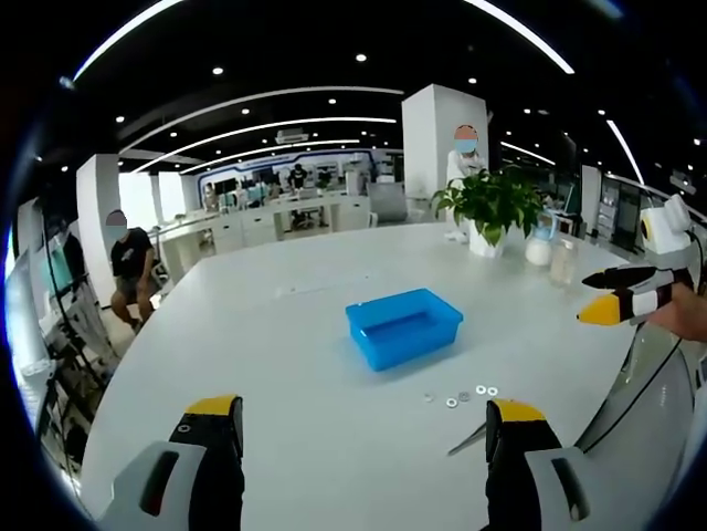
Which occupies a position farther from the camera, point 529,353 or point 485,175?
point 485,175

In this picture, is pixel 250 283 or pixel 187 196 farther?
pixel 187 196

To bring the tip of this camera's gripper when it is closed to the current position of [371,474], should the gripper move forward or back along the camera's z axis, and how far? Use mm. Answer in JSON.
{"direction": "forward", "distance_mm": 76}

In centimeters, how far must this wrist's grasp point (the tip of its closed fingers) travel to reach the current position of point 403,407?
19.3

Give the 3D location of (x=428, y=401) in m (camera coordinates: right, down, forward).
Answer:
(0.083, 0.154, 0.279)

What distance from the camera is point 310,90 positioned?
7.853 ft

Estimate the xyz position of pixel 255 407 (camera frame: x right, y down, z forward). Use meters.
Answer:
(-0.156, 0.172, 0.270)

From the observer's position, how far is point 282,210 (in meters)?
2.42

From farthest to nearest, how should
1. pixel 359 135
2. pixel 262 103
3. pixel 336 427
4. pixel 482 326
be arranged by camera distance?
pixel 359 135
pixel 262 103
pixel 482 326
pixel 336 427

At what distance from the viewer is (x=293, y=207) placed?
2.53m

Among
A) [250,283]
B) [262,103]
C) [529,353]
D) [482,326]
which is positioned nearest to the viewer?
[529,353]

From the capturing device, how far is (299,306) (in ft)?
1.69

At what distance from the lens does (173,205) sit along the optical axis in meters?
3.76

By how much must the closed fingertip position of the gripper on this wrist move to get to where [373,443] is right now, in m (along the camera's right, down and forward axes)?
(0.005, 0.125, 0.114)

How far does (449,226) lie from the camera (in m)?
1.18

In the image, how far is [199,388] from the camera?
286 mm

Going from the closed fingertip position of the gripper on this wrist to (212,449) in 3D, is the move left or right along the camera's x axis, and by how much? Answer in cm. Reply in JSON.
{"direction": "left", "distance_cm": 5.6}

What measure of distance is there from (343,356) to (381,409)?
0.12 meters

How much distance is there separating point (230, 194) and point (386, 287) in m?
4.91

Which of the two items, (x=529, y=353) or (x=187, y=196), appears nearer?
(x=529, y=353)

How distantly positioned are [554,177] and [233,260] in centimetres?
713.7

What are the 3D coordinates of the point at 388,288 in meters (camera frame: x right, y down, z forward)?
(0.054, 0.006, 0.575)

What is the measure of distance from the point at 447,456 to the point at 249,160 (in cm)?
604.1

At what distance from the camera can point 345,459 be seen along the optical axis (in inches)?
8.24

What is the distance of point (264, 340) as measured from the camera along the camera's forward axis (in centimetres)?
40.9

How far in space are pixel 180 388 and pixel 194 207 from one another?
20.373ft

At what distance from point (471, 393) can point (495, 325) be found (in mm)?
184
